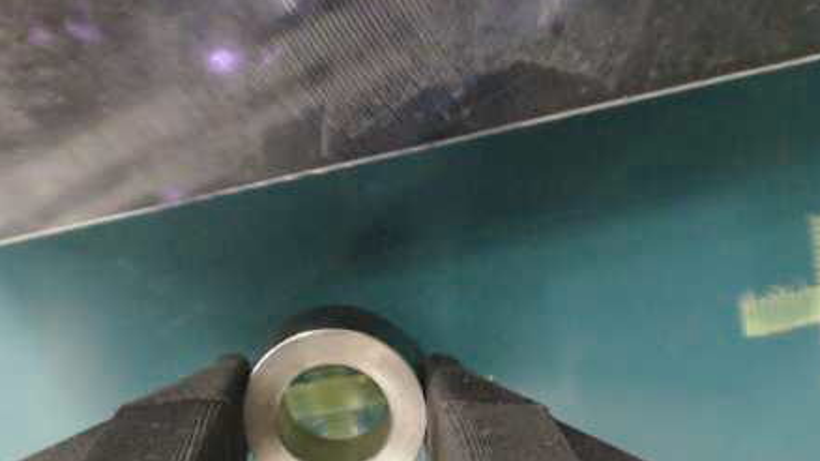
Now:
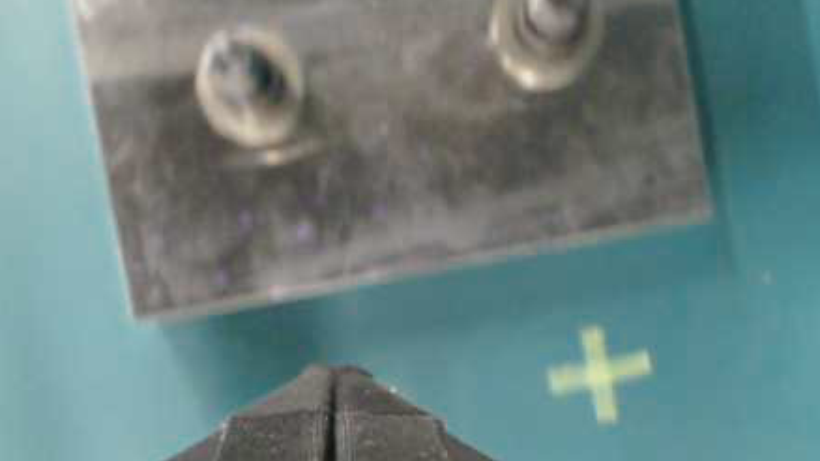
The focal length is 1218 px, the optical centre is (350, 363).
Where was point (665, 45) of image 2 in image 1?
out of view
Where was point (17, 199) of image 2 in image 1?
out of view
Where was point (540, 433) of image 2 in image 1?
[717, 418]
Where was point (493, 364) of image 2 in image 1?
[629, 290]
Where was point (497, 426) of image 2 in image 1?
[633, 406]
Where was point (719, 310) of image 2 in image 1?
out of view
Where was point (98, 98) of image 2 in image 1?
out of view
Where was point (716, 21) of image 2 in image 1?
out of view
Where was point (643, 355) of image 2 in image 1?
out of view
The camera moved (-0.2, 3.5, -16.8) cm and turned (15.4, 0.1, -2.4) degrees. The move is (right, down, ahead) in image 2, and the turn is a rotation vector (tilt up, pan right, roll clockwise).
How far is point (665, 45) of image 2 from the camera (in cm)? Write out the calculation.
In image 1: out of view, so can't triangulate
Estimated depth ≈ 29.8 cm
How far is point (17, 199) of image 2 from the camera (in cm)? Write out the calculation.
In image 1: out of view, so can't triangulate
Estimated depth ≈ 33.5 cm
